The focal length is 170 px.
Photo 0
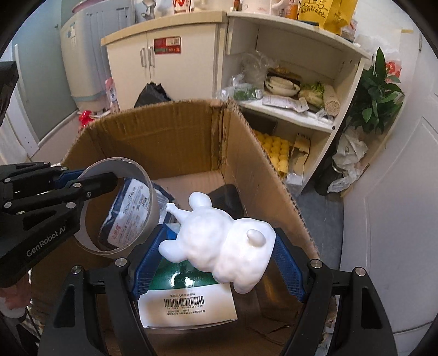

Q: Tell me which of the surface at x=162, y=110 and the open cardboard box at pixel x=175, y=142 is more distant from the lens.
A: open cardboard box at pixel x=175, y=142
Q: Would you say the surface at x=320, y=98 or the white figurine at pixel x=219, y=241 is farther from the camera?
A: surface at x=320, y=98
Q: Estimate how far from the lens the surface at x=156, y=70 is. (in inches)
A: 23.0
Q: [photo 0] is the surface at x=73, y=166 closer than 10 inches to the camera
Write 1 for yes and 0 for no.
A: 1
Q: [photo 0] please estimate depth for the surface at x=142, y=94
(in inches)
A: 24.2
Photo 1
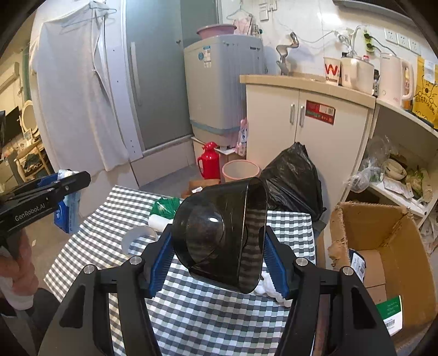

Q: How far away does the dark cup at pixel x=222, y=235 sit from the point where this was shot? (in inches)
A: 3.6
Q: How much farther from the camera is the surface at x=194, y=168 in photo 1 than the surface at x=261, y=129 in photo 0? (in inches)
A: 23.7
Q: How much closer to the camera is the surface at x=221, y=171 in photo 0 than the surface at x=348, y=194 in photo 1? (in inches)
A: 20.3
